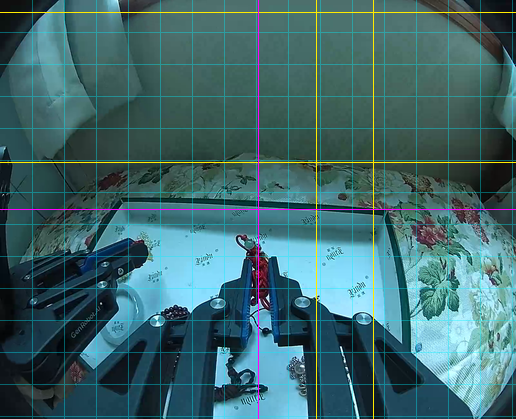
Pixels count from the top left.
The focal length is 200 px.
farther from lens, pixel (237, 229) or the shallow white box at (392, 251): pixel (237, 229)
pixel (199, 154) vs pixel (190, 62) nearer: pixel (190, 62)
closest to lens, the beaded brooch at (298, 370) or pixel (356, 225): the beaded brooch at (298, 370)
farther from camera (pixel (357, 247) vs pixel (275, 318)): pixel (357, 247)
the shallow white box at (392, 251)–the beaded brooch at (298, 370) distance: 12.6 cm
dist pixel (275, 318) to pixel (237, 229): 14.6 cm
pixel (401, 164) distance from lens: 34.7 cm
